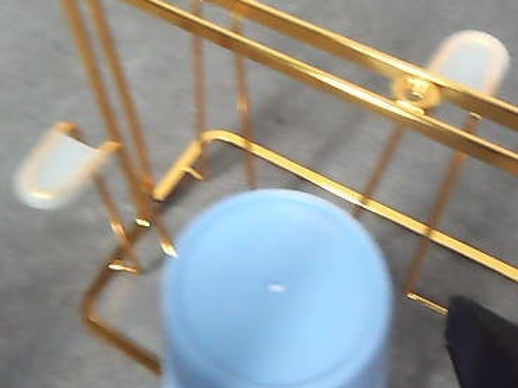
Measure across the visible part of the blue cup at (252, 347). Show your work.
Physical span: about 5.3 cm
Edges: (166, 347), (386, 347)
Apparent span = 386 - 166 = 220 px
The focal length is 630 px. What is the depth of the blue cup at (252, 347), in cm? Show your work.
Distance from the camera = focal length * physical span / apparent span = 630 * 5.3 / 220 = 15.2 cm
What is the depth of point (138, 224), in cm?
33.2
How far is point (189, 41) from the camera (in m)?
0.397
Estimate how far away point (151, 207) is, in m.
0.329
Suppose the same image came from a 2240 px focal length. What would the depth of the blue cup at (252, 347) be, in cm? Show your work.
Distance from the camera = focal length * physical span / apparent span = 2240 * 5.3 / 220 = 54.0 cm
